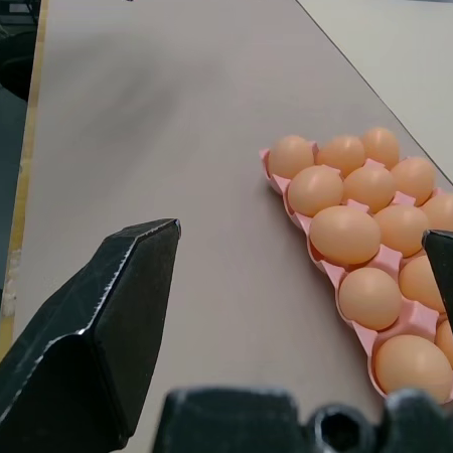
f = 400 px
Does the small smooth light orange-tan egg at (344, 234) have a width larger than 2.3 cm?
yep
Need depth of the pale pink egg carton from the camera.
Along the camera's viewing axis, the pale pink egg carton is 24.0 cm out.
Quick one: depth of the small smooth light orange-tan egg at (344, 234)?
Relative to the camera, the small smooth light orange-tan egg at (344, 234) sits at a depth of 25.9 cm.
